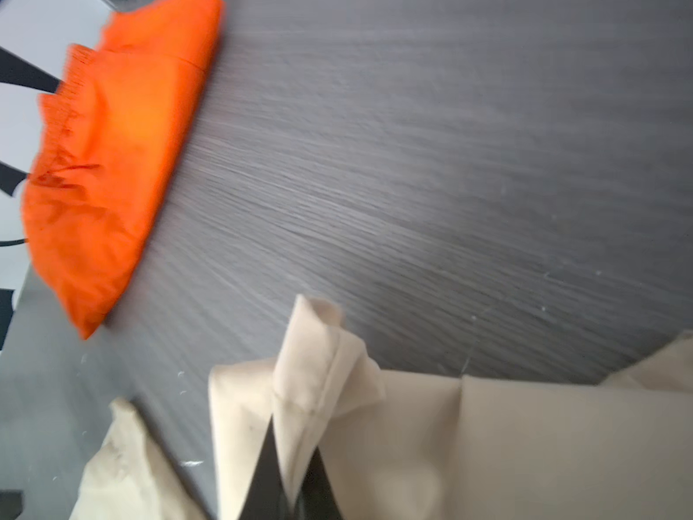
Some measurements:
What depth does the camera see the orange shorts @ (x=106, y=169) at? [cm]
It's 26.4 centimeters away.

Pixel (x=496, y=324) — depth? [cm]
13.3 centimeters, roughly.

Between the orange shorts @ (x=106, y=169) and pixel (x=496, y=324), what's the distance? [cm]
Best guess: 34.7 centimeters.

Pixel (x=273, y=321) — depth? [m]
The camera is 0.178 meters from pixel (x=273, y=321).

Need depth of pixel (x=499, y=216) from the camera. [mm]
Depth: 139 millimeters.

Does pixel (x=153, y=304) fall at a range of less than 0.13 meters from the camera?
nope

